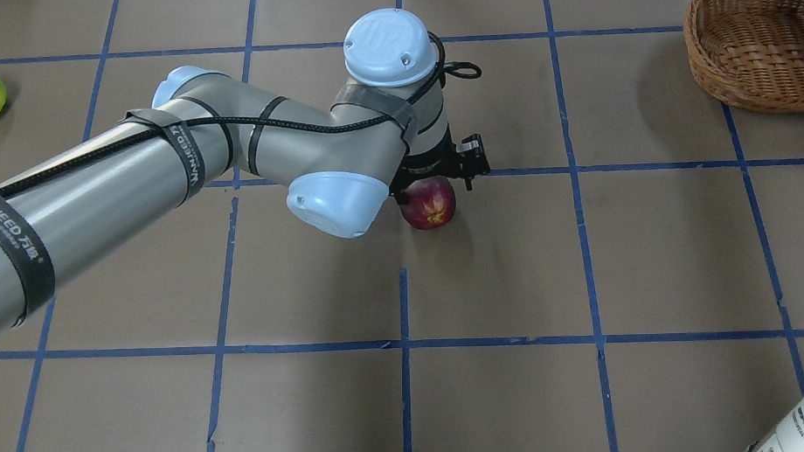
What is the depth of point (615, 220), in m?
0.839
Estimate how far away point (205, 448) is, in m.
0.745
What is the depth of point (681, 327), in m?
0.774
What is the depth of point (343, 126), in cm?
50.1
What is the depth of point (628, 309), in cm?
78.8
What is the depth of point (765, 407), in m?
0.734
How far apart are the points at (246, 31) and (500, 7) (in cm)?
41.9
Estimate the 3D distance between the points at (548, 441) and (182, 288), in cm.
51.2
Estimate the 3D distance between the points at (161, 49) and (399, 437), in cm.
70.4
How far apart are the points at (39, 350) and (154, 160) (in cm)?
52.9
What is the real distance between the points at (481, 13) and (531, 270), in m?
0.434
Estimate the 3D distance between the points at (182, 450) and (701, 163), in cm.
79.1
